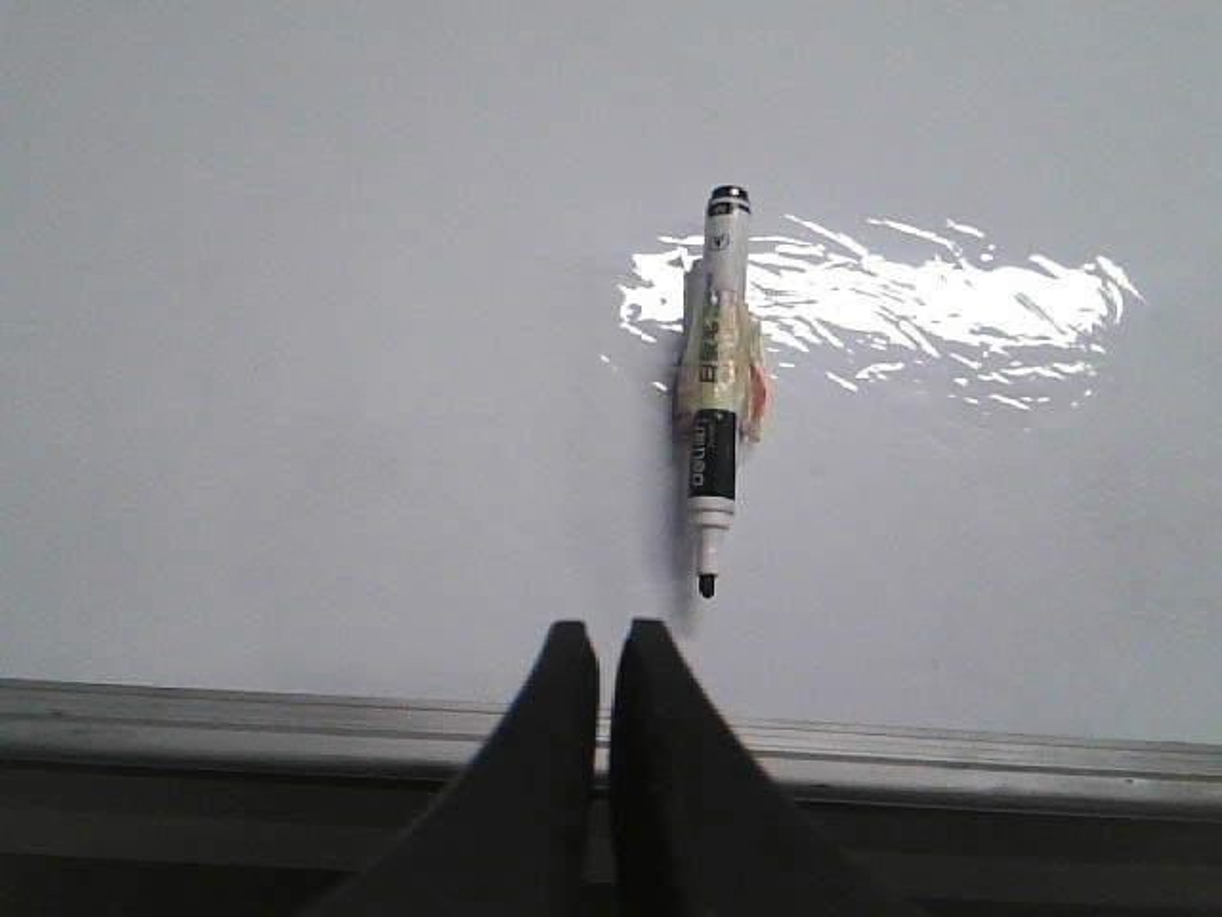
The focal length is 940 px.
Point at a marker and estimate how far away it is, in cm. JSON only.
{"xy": [718, 316], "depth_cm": 30.2}
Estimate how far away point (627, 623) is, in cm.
29.2
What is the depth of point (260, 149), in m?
0.34
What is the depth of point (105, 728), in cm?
26.6
